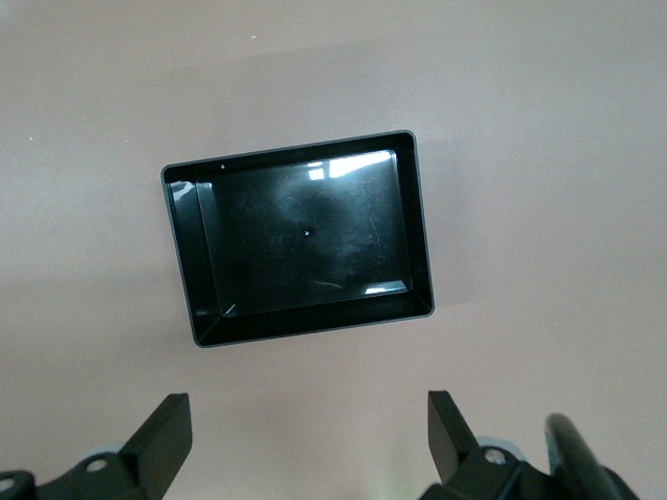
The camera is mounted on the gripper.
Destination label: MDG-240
is the point at (x=569, y=392) further away than 0.3 m from cam
Write 1 for yes and 0 for no.
1
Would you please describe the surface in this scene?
It is a plain, smooth, pale beige-grey surface.
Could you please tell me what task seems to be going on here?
Possibly approaching an empty tray
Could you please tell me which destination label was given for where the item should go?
The destination label given is MDG-240.
distance from camera to the point at (x=114, y=17)? Use a full sentence.
The distance between the lens and the point at (x=114, y=17) is 0.568 m.
Need to know if the point at (x=337, y=373) is further from the camera than the box near (x=417, y=228). Write 1 for yes and 0 for no.
1
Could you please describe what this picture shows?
An empty, shiny black rectangular tray sits on a plain pale surface, with two dark gripper fingers visible at the bottom edge of the photo.
camera to the point at (x=595, y=161) distance pls
Use a full sentence.
The image puts the point at (x=595, y=161) at a depth of 0.595 m.
